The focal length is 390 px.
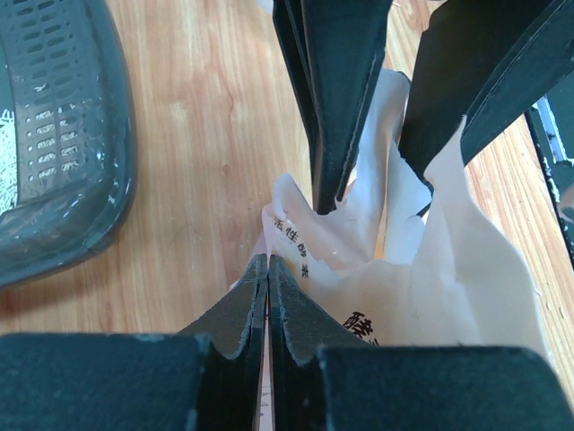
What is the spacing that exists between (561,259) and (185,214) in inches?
11.96

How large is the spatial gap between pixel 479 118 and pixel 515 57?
0.018 metres

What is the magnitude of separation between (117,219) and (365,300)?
0.590ft

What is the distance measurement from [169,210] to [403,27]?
264 mm

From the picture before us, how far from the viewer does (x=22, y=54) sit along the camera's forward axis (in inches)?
10.03

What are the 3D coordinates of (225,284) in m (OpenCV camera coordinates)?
(-0.048, 0.053, 0.298)

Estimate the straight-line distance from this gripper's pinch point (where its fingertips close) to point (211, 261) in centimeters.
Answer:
16.2

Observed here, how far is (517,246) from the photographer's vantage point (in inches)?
12.50

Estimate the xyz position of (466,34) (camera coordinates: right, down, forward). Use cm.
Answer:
(5.0, -5.0, 11.0)

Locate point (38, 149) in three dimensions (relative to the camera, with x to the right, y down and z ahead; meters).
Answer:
(-0.160, -0.042, 0.241)

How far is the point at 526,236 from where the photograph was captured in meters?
0.319

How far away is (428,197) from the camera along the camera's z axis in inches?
4.88

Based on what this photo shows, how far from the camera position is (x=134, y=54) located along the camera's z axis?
337mm

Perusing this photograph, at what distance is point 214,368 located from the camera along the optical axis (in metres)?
0.040

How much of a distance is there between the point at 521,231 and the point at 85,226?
0.326m

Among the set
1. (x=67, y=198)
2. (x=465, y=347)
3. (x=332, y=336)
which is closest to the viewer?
(x=465, y=347)

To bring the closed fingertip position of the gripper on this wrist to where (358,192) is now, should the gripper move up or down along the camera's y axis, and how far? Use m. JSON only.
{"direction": "up", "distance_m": 0.026}

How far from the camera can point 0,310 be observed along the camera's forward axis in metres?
0.285

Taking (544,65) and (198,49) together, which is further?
(198,49)

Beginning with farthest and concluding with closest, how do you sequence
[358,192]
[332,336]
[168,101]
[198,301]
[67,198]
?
[168,101] > [198,301] > [67,198] > [358,192] > [332,336]

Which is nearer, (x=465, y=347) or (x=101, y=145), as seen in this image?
(x=465, y=347)

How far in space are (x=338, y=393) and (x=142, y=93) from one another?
34.5cm

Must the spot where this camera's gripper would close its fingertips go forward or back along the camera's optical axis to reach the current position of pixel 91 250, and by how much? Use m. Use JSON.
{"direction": "forward", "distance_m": 0.091}

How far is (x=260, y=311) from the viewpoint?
0.314 ft

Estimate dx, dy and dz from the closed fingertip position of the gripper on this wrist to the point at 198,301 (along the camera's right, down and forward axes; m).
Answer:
(-0.061, 0.047, 0.145)

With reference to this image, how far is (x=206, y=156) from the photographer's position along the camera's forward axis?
32.0cm

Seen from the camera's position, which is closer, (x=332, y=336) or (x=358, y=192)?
(x=332, y=336)
